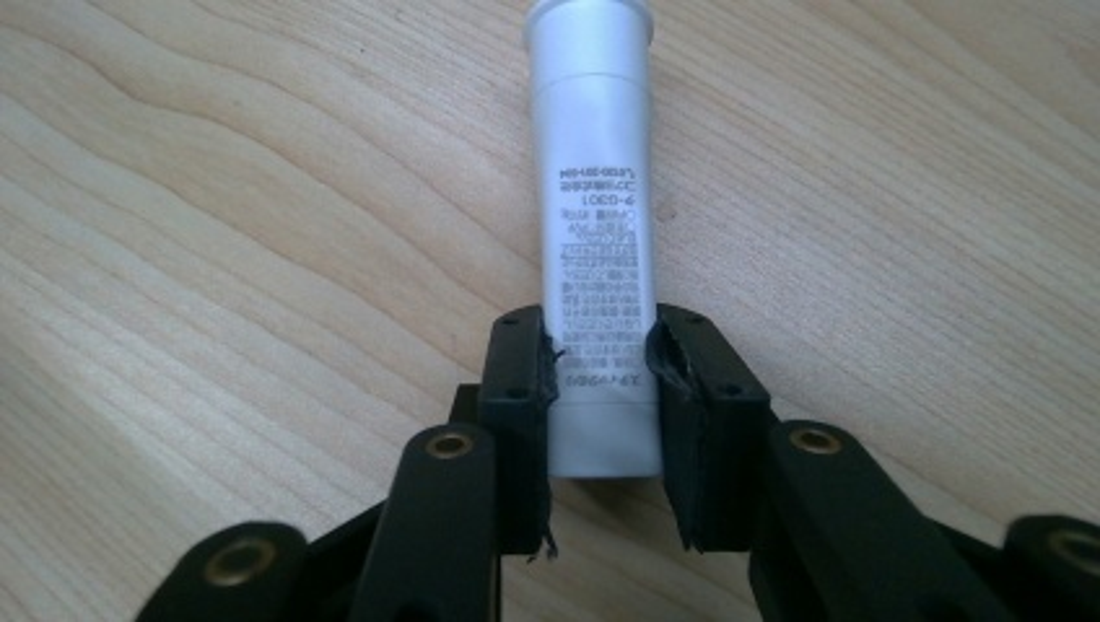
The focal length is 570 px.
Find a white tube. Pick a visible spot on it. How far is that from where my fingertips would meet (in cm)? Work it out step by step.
Where the fingertips would meet: at (593, 343), depth ≈ 11.2 cm
White tube: at (595, 221), depth ≈ 8.2 cm
Ahead = object depth - fingertip depth = 8.2 - 11.2 = -3.0 cm
Right of the fingertips ≈ -0.2 cm
Down from the fingertips ≈ -1.9 cm
Total distance = √(ahead² + right² + down²) = √((-3.0)² + (-0.2)² + (-1.9)²) = 3.6 cm
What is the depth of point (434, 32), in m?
0.133
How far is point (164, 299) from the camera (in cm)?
11.8
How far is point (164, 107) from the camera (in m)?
0.129
